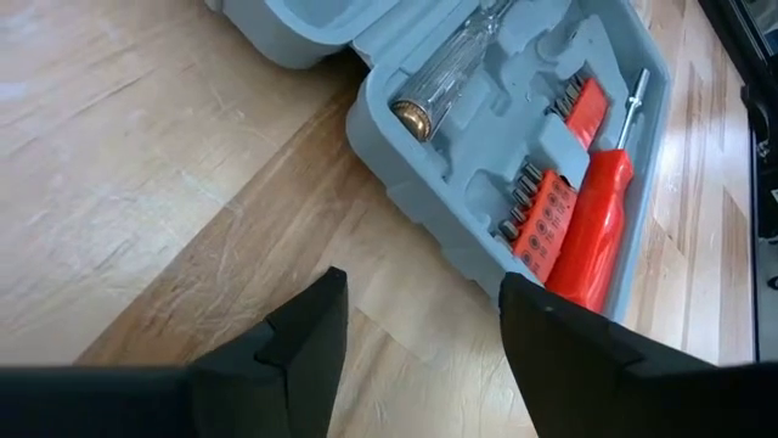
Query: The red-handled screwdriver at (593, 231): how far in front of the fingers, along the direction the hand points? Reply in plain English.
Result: Roughly 4.2 cm.
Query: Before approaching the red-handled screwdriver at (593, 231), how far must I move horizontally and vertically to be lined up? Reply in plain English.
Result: 6.6 cm right and 0.2 cm up, roughly.
